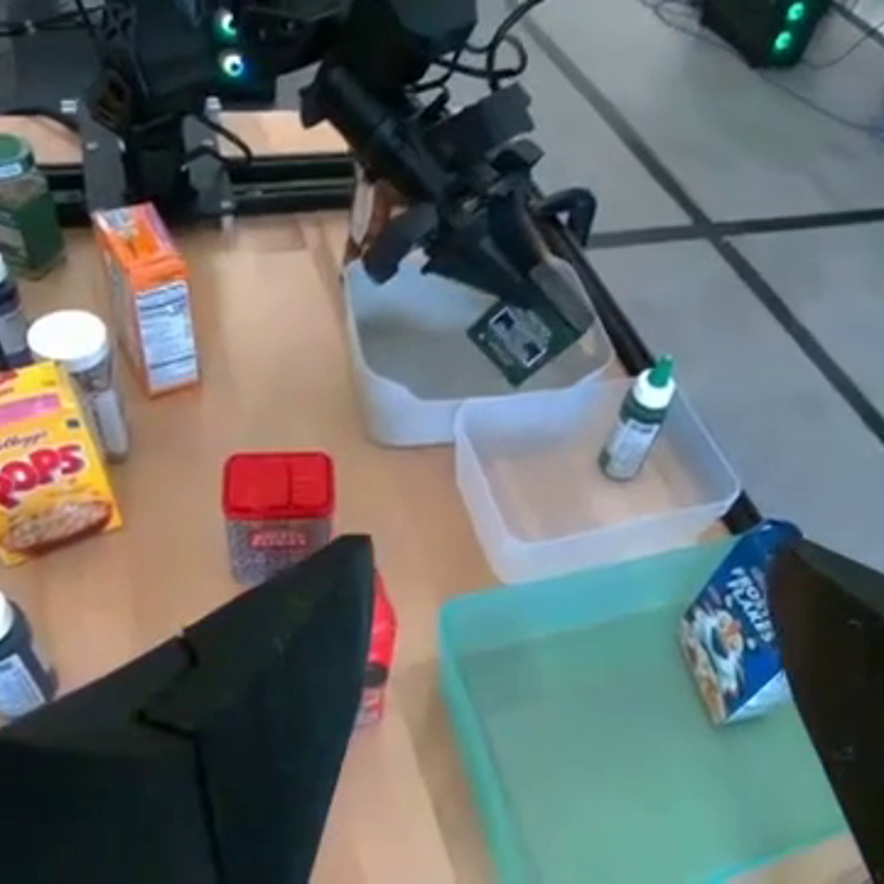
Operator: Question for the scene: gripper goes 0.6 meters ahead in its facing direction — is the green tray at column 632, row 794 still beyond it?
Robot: No.
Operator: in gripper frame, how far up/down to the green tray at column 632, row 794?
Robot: Shift 0.318 meters down.
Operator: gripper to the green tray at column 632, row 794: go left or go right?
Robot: Right, judging by the image.
